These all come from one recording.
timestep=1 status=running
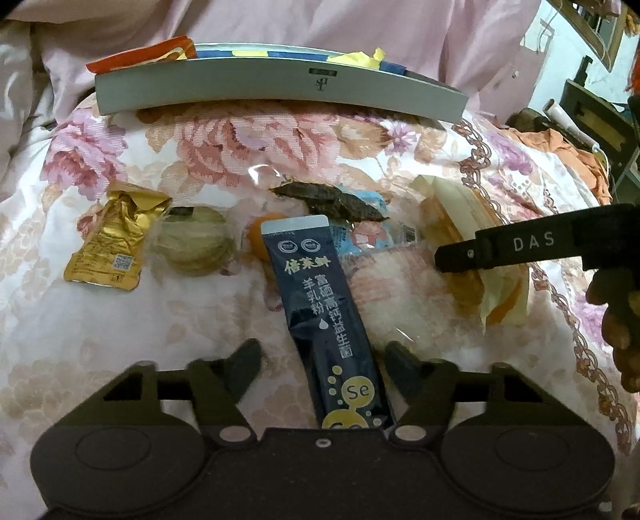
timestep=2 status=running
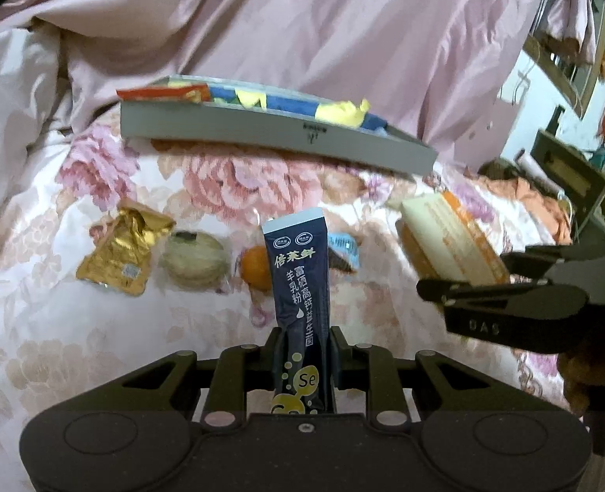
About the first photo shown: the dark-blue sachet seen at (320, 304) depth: 16.2 cm
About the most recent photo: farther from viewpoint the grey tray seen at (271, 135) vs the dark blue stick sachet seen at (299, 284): the grey tray
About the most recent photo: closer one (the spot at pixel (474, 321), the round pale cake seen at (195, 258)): the spot at pixel (474, 321)
